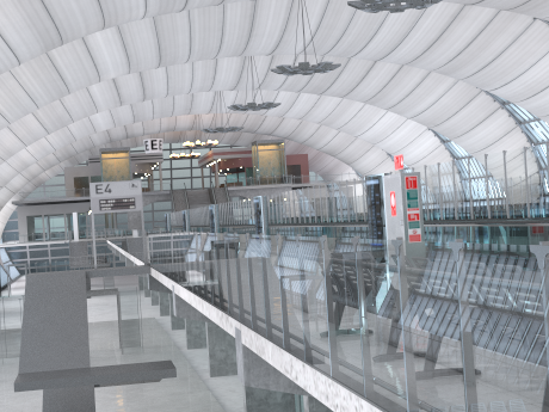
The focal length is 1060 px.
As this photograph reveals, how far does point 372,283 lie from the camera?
6.56 meters

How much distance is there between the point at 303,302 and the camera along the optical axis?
8.76 metres

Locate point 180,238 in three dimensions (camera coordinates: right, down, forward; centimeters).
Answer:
(-177, 61, 2005)

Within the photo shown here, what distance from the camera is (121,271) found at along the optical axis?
30.8 metres

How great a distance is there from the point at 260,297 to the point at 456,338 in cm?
597

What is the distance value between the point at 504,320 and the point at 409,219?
13175 mm

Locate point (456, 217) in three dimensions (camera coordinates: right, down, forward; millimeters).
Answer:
(3983, 261, 23127)

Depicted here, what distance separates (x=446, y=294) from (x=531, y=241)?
10838 millimetres

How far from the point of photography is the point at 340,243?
733 cm

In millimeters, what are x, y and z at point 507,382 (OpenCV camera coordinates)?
(992, 751, 4499)

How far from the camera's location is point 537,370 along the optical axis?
165 inches

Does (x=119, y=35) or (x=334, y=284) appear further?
(x=119, y=35)

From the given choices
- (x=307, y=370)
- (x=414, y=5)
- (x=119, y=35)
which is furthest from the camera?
(x=119, y=35)

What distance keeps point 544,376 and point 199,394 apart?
34.7 m

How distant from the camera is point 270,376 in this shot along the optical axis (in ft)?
41.9

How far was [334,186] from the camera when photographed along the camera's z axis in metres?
34.3

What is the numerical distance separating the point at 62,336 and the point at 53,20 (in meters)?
21.9

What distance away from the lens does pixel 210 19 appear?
6243cm

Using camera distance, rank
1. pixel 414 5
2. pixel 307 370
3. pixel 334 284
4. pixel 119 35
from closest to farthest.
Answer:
1. pixel 334 284
2. pixel 307 370
3. pixel 414 5
4. pixel 119 35

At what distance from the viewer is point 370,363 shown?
265 inches

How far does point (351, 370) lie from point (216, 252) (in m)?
7.42

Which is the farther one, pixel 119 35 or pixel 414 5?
pixel 119 35
